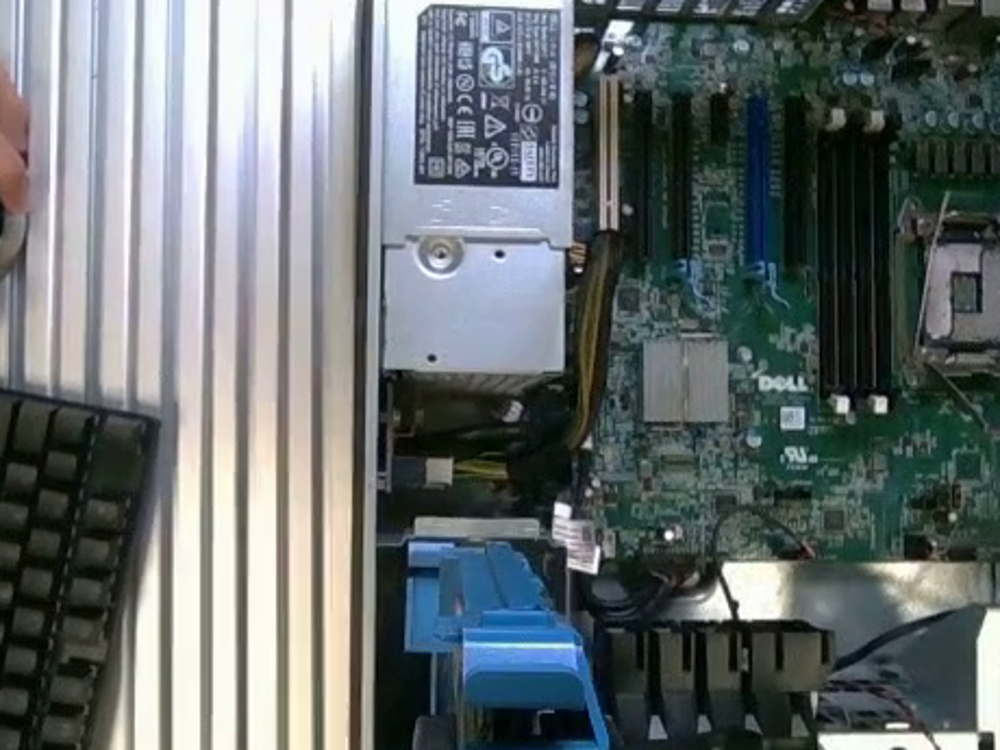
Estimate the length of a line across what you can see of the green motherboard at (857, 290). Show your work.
Physical size ≈ 28.2 cm
Opposite edges: (857, 25), (857, 559)
Size in the image = 559 − 25 = 534 px
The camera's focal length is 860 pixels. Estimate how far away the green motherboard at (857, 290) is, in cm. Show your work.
Depth = focal length × physical size / size in the image = 860 × 28.2 / 534 = 45.4 cm
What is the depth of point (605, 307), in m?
0.361
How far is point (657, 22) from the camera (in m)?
0.451
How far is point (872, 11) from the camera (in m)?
0.449
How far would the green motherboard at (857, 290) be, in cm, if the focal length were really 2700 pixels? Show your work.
Depth = focal length × physical size / size in the image = 2700 × 28.2 / 534 = 142.6 cm
